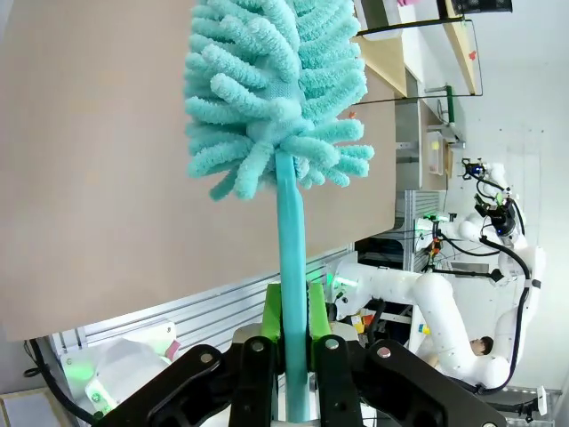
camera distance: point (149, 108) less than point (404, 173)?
yep

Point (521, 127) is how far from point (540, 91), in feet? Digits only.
2.0

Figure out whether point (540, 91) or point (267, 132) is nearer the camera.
point (267, 132)

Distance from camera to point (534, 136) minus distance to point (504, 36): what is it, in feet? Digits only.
1.6

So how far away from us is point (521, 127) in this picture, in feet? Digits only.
10.7

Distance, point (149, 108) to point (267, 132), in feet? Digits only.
1.1

